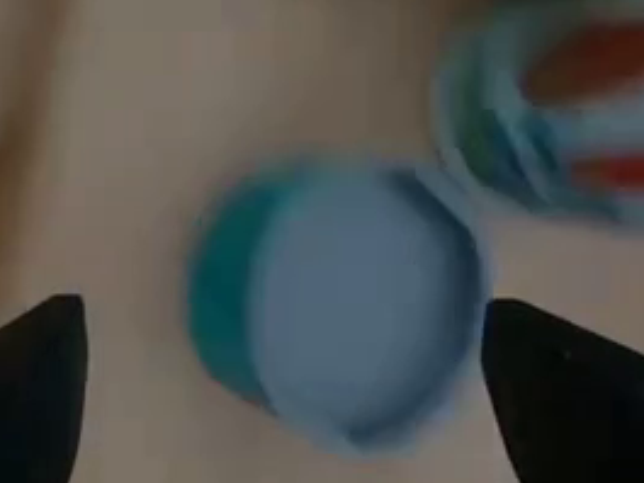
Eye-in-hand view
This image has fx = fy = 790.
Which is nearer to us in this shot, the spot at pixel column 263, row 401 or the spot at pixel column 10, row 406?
the spot at pixel column 10, row 406
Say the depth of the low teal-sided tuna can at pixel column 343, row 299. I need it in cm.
18.6 centimeters
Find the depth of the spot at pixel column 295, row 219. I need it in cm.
17.6 centimeters
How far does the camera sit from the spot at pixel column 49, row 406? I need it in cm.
8.7 centimeters
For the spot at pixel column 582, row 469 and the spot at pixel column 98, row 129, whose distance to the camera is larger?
the spot at pixel column 98, row 129
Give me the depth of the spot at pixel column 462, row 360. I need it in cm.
20.5 centimeters
